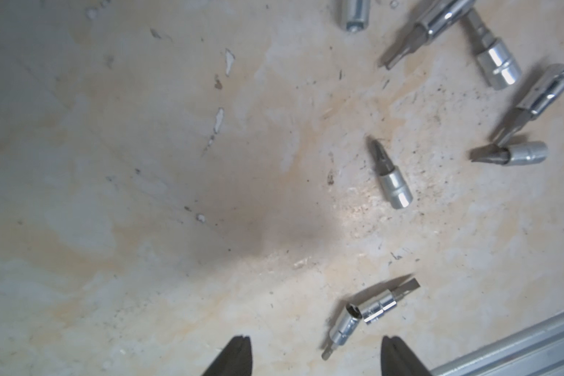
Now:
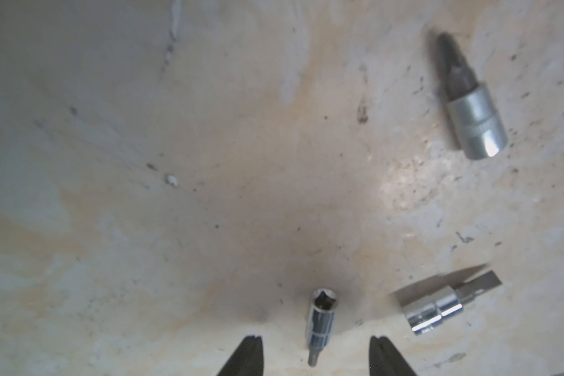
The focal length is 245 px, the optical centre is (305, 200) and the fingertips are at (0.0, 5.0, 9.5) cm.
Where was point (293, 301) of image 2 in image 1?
[280, 305]
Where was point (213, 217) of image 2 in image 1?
[227, 243]
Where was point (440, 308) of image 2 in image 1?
[382, 305]
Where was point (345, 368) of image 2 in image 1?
[318, 359]
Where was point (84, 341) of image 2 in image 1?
[103, 347]
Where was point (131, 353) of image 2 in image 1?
[143, 356]
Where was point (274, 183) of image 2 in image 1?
[272, 220]
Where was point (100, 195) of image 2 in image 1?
[145, 228]
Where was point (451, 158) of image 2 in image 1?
[384, 206]
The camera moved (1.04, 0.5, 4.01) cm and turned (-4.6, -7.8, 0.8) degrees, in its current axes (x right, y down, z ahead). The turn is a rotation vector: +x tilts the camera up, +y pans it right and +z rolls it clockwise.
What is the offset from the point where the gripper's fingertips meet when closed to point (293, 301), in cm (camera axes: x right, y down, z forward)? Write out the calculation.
Match in image 1: (280, 305)
Lens distortion: small
With the camera's turn undone = (280, 305) rotated by (4.6, 7.8, -0.8) degrees = (315, 282)
Parallax in x = 315 - 293 = 22 px
Pixels from centre = 315 - 305 = 10 px
Depth = (focal length * move right - pixels from centre * move ahead) / parallax = (245 * 1.04 - 10 * 4.01) / 22 = (254.8 - 40.1) / 22 = 214.7 / 22 = 9.8 cm
Right of the camera ~ -0.5 cm
Down from the camera ~ 3.8 cm
Offset = (right, down, depth) - fingertips = (-0.5, 3.8, 9.8) - (0.0, 5.0, 9.5) = (-0.5, -1.2, 0.3) cm
Between the fingers? maybe
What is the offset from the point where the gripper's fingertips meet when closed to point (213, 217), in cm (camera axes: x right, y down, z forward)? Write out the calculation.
Match in image 1: (227, 243)
Lens distortion: small
With the camera's turn undone = (227, 243) rotated by (4.6, 7.8, -0.8) degrees = (263, 223)
Parallax in x = 263 - 213 = 50 px
Pixels from centre = 263 - 305 = -42 px
Depth = (focal length * move right - pixels from centre * move ahead) / parallax = (245 * 1.04 - (-42) * 4.01) / 50 = (254.8 - (-168.42)) / 50 = 423.22 / 50 = 8.5 cm
Right of the camera = (x - centre x) * depth / focal length = (213 - 305) * 8.5 / 245 = -3.2 cm
Down from the camera = (y - centre y) * depth / focal length = (217 - 200) * 8.5 / 245 = 0.6 cm
Offset = (right, down, depth) - fingertips = (-3.2, 0.6, 8.5) - (0.0, 5.0, 9.5) = (-3.2, -4.4, -1.0) cm
Between the fingers? no
